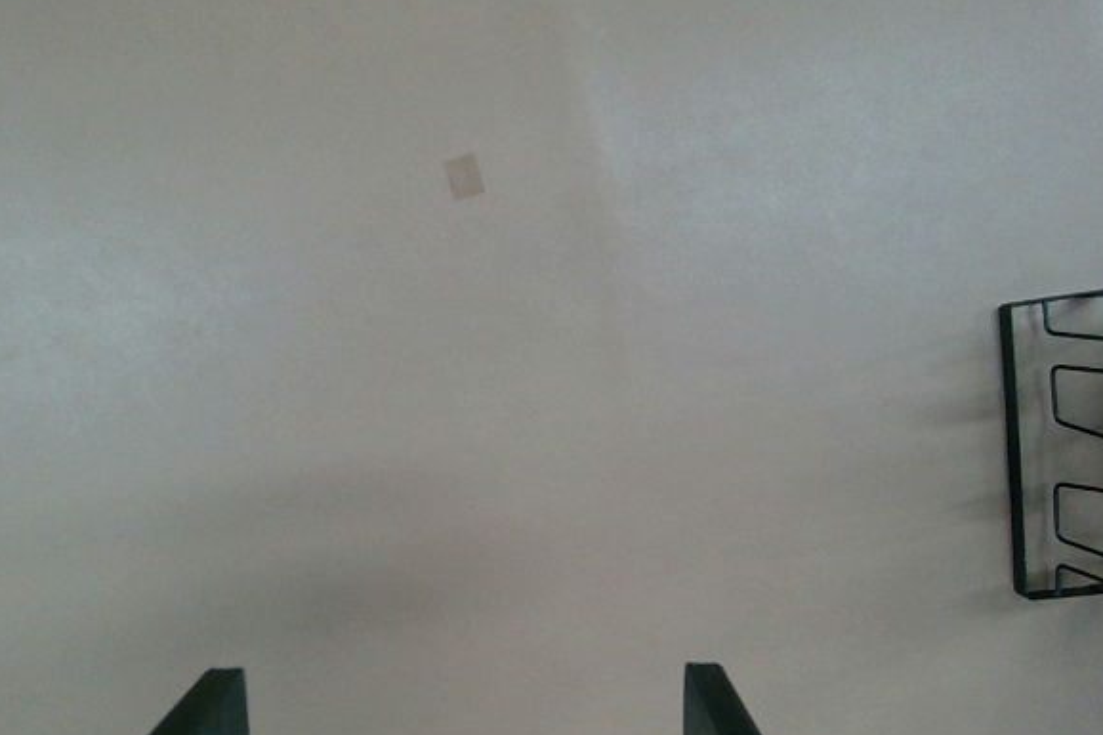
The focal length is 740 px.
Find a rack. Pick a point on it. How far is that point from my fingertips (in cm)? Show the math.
Where the fingertips would meet: at (469, 679), depth ≈ 16.4 cm
Rack: at (1058, 338), depth ≈ 54.1 cm
Forward = object depth - fingertip depth = 54.1 - 16.4 = 37.7 cm
Right of the fingertips ≈ 41.1 cm
Down from the fingertips ≈ -10.7 cm
Total distance = sqrt(forward^2 + right^2 + down^2) = sqrt(37.7^2 + 41.1^2 + (-10.7)^2) = 56.8 cm
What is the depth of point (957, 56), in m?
0.522
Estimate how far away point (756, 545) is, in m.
0.566
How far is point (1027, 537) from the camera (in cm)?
55.7
